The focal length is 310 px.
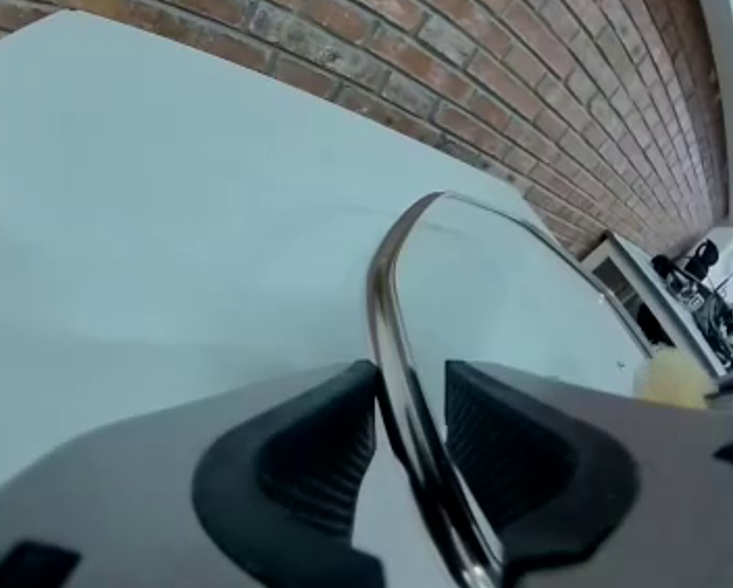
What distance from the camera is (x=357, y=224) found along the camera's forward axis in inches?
10.53

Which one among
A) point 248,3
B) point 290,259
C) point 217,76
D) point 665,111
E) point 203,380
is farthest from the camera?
point 665,111

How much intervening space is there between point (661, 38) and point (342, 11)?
83.3 cm

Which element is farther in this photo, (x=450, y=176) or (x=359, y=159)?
(x=450, y=176)

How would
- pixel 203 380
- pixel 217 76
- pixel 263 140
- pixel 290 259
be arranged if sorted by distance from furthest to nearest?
pixel 217 76 → pixel 263 140 → pixel 290 259 → pixel 203 380

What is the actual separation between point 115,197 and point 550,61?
0.755 meters

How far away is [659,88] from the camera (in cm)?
55.5

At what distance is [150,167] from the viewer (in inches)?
7.26

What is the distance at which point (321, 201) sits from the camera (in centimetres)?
26.0

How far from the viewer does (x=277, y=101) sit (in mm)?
326

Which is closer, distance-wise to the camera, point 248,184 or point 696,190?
point 248,184

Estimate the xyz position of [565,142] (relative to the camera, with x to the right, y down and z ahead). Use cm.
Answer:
(53.6, -38.6, 67.5)

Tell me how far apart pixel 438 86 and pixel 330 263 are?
0.484 m

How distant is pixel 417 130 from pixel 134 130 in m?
0.524

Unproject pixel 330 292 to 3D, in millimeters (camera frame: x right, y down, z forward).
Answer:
(-24, 0, 210)

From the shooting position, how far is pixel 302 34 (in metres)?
0.385

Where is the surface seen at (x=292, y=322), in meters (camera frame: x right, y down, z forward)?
(-0.042, 0.016, 0.183)

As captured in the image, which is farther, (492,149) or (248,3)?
(492,149)

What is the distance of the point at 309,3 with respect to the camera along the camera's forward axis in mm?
345

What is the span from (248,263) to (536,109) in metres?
0.719

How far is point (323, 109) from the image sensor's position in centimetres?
37.4

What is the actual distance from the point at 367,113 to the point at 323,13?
199 mm

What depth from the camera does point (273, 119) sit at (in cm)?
29.9
